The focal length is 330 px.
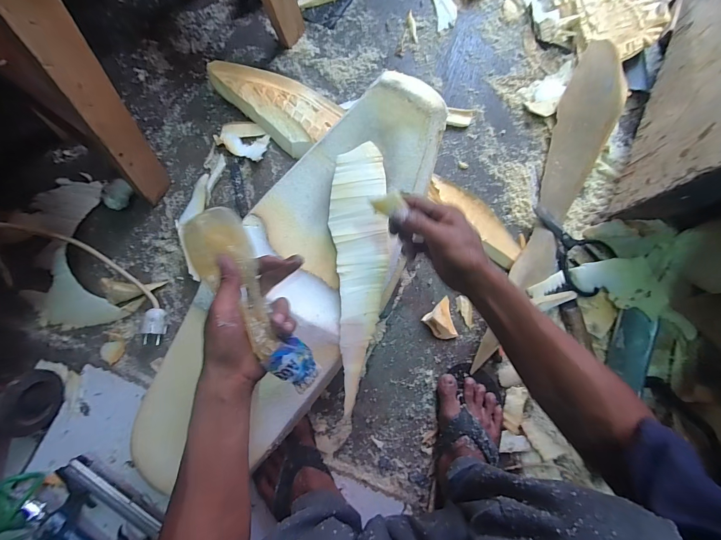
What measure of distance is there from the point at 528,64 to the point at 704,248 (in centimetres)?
49.2

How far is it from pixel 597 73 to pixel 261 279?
2.386ft

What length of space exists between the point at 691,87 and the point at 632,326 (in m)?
0.41

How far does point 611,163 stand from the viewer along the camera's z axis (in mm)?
661

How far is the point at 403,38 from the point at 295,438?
0.79 m

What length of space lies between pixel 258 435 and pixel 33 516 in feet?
1.15

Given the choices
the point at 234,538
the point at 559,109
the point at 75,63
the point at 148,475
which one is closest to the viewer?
the point at 234,538

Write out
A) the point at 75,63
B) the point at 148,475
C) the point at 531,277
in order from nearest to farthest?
the point at 75,63
the point at 148,475
the point at 531,277

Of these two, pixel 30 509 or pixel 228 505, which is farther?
pixel 30 509

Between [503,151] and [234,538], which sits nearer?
[234,538]

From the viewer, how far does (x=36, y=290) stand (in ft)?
1.84

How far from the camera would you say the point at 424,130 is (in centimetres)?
47.3

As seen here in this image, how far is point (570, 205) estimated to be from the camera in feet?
2.12

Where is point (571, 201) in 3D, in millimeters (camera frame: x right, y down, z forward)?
(416, -135, 647)

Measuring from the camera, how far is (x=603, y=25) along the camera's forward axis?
2.129ft

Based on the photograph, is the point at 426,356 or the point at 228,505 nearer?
the point at 228,505

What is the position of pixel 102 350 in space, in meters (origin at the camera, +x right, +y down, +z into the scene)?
(-0.442, 0.138, 0.564)

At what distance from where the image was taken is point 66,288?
556mm

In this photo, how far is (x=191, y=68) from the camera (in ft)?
2.09

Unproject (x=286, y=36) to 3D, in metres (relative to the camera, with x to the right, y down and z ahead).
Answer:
(-0.141, -0.445, 0.626)

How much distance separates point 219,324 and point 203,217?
111 millimetres

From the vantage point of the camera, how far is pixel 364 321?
0.46 m

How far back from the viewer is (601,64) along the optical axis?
625mm
